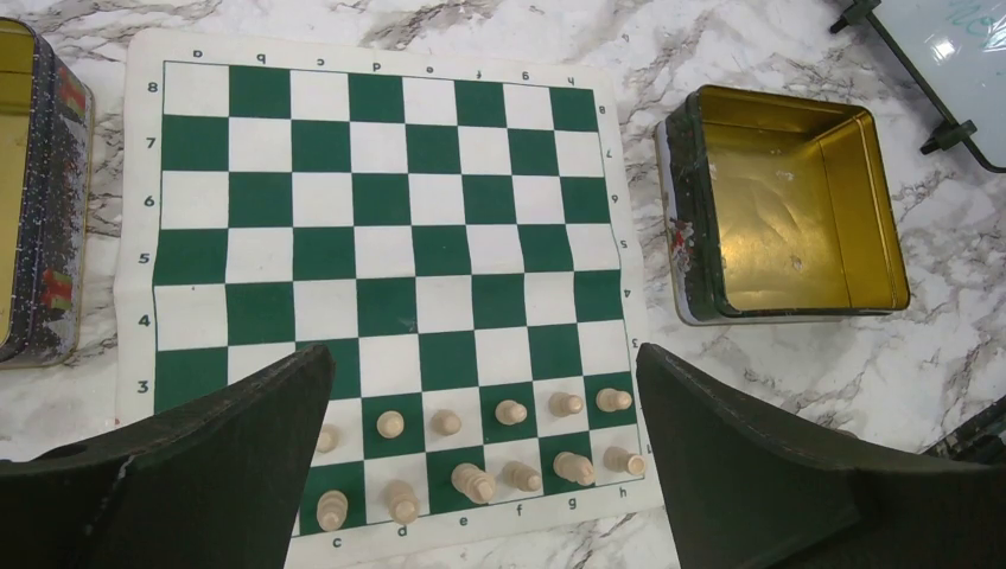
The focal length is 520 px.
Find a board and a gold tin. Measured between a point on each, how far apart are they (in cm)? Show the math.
Board: pixel (379, 210), depth ≈ 33.9 cm
Gold tin: pixel (777, 200), depth ≈ 43.4 cm
Offset across the image ≈ 31.5 cm
Depth offset = 43.4 − 33.9 = 9.5 cm
Straight-line distance = √(offset across the image² + depth offset²) = √(31.5² + 9.5²) = 32.9 cm
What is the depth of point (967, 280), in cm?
48.5
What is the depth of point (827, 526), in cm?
6.3
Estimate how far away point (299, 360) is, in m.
0.13
